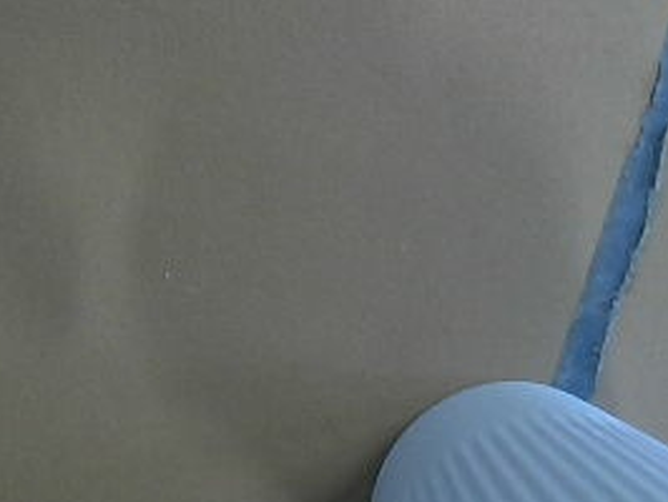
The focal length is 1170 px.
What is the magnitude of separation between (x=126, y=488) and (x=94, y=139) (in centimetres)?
6.8

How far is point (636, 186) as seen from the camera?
0.770 feet

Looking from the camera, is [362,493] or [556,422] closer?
[556,422]

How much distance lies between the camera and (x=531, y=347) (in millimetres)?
238

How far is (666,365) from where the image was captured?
0.796ft

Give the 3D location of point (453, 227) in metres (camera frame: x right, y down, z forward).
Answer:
(0.024, -0.005, 0.232)

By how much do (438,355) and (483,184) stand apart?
35 mm

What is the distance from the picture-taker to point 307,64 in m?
0.222

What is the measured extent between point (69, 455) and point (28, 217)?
1.85 inches

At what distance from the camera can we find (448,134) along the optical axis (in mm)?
228

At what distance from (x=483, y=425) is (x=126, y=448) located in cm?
7.0

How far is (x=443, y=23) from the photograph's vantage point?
0.733ft

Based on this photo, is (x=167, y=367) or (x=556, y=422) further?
(x=167, y=367)

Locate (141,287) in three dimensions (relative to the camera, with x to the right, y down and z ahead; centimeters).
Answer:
(-3.7, 0.7, 22.7)

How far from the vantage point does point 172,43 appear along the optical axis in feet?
0.717

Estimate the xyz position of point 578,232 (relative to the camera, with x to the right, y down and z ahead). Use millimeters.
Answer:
(49, -4, 235)

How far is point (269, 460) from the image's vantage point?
23.6 centimetres

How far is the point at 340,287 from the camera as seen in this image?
9.11 inches

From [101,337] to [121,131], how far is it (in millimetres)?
40

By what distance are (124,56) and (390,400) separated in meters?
0.085
